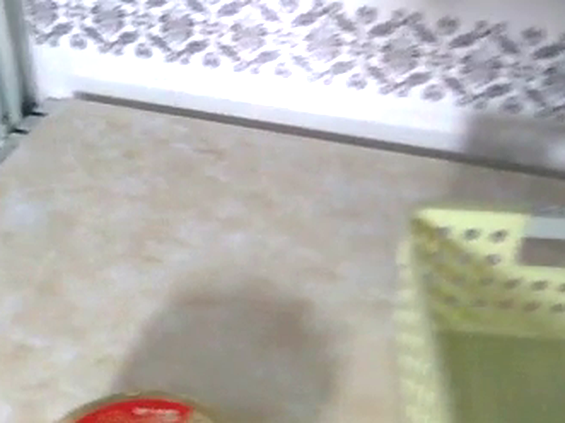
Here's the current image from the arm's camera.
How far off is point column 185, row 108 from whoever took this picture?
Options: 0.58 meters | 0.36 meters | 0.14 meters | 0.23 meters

0.58 meters

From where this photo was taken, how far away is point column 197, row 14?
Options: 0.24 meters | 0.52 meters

0.52 meters

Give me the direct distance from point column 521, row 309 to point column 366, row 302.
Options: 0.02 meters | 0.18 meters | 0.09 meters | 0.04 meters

0.09 meters

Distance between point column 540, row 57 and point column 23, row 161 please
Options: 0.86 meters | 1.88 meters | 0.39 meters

0.39 meters

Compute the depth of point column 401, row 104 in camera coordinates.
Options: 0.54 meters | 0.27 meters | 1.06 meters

0.54 meters

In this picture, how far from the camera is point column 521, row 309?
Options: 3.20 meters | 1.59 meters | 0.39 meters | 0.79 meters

0.39 meters

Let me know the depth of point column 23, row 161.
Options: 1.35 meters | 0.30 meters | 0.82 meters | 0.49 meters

0.49 meters

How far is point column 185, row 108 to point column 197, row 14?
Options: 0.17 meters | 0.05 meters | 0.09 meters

0.09 meters

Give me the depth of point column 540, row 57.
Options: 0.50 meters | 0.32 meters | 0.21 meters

0.50 meters

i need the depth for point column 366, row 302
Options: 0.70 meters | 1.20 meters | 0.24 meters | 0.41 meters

0.41 meters

